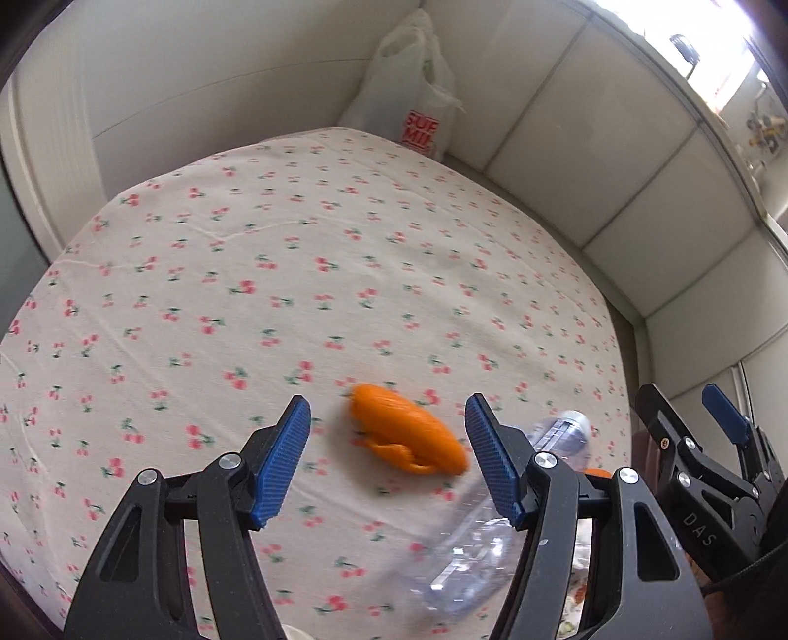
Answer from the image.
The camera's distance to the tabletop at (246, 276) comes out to 202 millimeters.
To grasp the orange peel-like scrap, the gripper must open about 38 millimeters.
